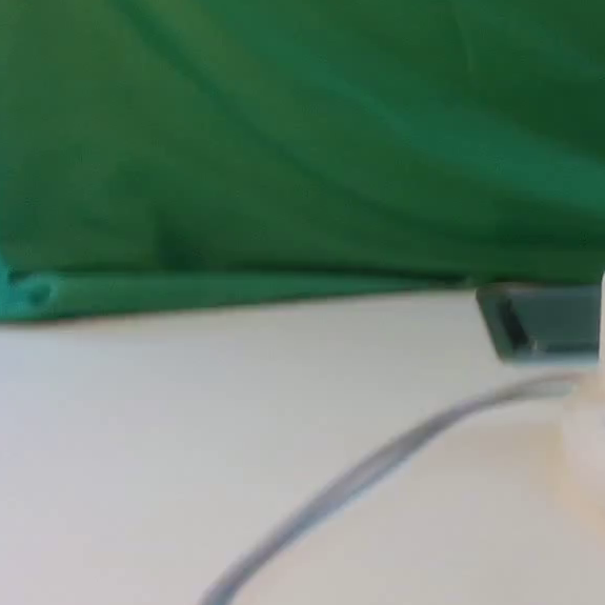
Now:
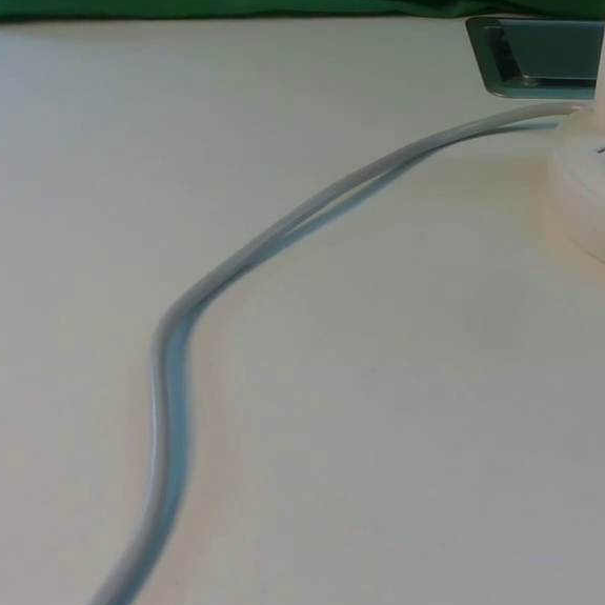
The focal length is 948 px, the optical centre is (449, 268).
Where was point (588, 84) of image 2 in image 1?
[593, 352]
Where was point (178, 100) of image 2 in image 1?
[211, 388]
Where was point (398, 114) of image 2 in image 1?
[416, 389]
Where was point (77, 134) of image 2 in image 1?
[116, 428]
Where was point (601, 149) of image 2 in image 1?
out of view
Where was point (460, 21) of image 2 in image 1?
[470, 293]
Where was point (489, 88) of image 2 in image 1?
[500, 356]
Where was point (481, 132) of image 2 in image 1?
[495, 401]
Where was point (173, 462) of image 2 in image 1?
out of view
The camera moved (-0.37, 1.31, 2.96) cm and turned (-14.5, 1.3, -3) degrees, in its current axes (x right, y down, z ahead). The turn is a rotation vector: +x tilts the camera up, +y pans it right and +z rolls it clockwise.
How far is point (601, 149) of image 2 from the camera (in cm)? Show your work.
Match in image 1: out of view, so can't triangulate
Depth by eye ~ 41.9 cm
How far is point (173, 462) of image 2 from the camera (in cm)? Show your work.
Match in image 1: out of view, so can't triangulate
Depth by eye ~ 29.8 cm
